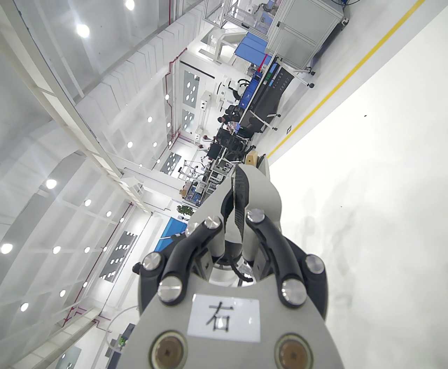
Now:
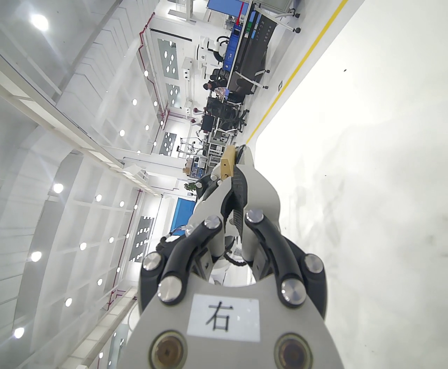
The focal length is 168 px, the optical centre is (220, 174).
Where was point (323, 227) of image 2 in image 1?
[331, 257]
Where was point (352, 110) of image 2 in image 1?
[366, 148]
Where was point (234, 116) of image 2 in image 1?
[241, 149]
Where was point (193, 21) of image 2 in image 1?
[219, 63]
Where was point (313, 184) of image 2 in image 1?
[322, 214]
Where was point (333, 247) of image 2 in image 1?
[341, 278]
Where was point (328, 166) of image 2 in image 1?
[339, 197]
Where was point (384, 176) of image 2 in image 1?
[397, 208]
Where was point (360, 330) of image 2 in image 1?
[367, 367]
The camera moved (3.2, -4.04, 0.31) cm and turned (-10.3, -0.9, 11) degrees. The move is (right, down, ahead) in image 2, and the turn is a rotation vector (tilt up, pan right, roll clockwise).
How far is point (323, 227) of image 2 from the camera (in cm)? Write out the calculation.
Same point in image 1: (331, 257)
Lens distortion: too large to triangulate
Depth by eye ≈ 28.5 cm
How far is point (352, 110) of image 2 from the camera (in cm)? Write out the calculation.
Same point in image 1: (366, 148)
Lens distortion: too large to triangulate
Depth by eye ≈ 26.3 cm
